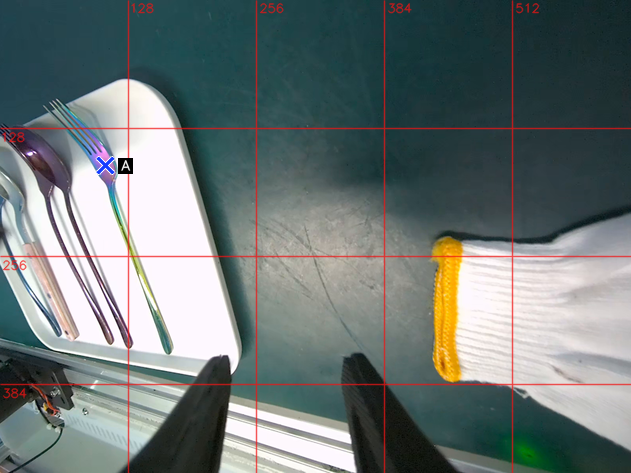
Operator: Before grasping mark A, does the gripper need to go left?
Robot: yes
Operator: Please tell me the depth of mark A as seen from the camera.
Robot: about 8.2 inches
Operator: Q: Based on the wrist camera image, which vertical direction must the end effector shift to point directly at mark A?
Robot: up
